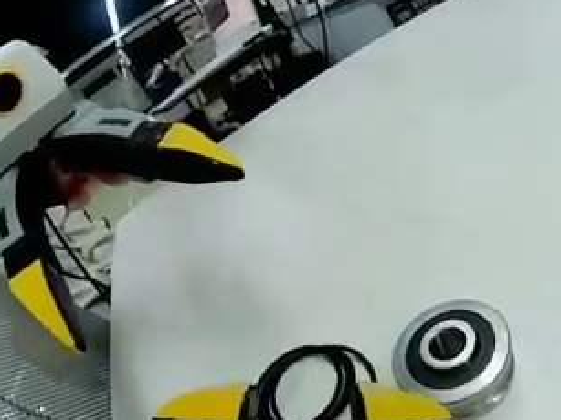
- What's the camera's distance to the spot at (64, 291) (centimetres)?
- about 16.3 cm
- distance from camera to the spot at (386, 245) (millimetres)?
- about 203 mm
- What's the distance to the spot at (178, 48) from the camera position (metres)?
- about 2.615 m
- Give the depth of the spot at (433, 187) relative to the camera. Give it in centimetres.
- about 22.1 cm
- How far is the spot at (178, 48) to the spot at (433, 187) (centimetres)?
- about 279.7 cm
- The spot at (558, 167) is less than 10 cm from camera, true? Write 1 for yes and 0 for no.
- 0
